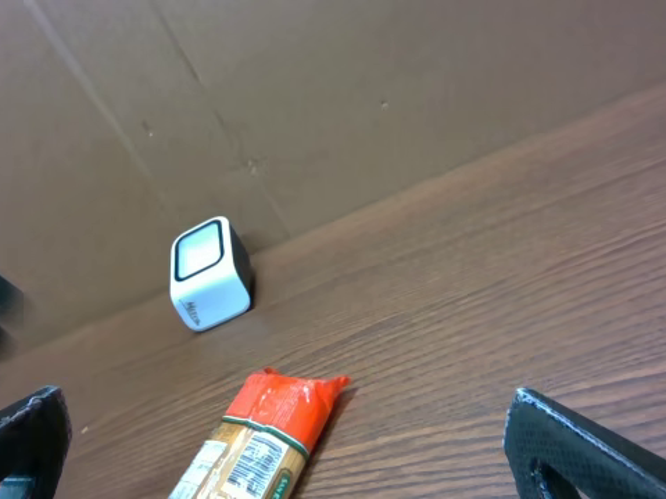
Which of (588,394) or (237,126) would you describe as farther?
(237,126)

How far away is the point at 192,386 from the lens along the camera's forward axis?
1.505ft

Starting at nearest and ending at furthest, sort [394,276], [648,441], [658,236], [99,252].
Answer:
[648,441]
[658,236]
[394,276]
[99,252]

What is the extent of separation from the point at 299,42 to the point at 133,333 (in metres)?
0.463

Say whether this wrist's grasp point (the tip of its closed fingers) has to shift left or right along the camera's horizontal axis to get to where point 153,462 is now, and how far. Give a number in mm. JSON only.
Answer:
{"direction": "left", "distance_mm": 149}

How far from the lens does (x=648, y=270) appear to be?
13.24 inches

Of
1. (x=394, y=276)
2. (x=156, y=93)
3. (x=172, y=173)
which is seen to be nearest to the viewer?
(x=394, y=276)

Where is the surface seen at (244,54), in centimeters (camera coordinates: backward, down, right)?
(-54.9, -24.3, -11.0)

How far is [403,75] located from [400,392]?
1.282ft

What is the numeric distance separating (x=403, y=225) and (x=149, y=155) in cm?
36.5

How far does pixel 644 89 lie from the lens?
56.4cm

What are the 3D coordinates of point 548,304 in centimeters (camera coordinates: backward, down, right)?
(-34.9, 4.0, 15.8)

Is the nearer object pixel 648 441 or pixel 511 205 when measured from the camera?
pixel 648 441

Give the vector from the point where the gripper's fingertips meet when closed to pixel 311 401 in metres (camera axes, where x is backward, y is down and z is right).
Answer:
(-0.234, 0.076, -0.006)

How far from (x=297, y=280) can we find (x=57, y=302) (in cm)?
49.4

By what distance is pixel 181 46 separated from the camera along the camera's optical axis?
0.544 metres

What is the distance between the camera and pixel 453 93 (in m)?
0.570

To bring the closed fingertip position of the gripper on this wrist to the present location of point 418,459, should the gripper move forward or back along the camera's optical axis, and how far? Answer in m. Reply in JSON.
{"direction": "forward", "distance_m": 0.191}

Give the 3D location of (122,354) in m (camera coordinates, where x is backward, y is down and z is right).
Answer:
(-0.596, 0.146, -0.292)

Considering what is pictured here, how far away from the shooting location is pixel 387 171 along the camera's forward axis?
2.038ft

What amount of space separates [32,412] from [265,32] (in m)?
0.546

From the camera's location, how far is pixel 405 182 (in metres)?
0.629

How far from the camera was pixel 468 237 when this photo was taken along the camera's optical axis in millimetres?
469

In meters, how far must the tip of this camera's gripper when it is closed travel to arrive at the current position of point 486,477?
0.211

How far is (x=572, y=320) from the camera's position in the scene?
0.327 meters

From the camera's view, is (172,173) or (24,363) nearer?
(172,173)

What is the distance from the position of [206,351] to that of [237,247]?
0.476ft
